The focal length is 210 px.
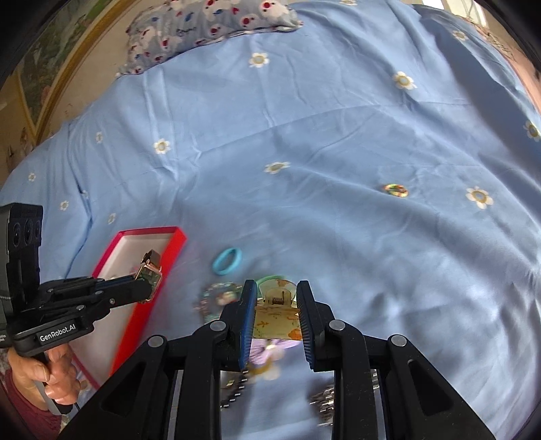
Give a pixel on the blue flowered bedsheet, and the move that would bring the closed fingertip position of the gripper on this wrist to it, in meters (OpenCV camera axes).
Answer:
[304, 135], offset (0.056, -0.223, 0.237)

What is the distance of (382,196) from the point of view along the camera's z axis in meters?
0.216

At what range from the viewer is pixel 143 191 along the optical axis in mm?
496

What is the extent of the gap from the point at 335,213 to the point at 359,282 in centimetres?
9.0

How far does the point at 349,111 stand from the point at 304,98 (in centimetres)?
9.8

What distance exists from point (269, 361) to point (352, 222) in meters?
0.162

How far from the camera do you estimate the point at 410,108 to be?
0.287m

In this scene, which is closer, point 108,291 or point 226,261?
point 108,291

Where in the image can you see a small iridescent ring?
[394,190]

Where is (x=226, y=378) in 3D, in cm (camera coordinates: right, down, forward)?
(-4.3, 12.9, 14.8)

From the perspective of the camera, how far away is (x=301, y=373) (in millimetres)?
136

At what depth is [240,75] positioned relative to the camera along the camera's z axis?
15.03 inches

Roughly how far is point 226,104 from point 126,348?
1.662ft

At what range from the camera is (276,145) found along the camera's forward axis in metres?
0.391

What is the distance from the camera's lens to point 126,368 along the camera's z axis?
4.6 centimetres

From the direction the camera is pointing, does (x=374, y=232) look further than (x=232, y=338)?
Yes

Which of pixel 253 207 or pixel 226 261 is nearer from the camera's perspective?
pixel 226 261

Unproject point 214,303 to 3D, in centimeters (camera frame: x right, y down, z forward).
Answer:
(-6.6, 7.8, 21.3)

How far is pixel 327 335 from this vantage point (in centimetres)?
7.6

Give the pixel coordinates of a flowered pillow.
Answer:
(210,24)
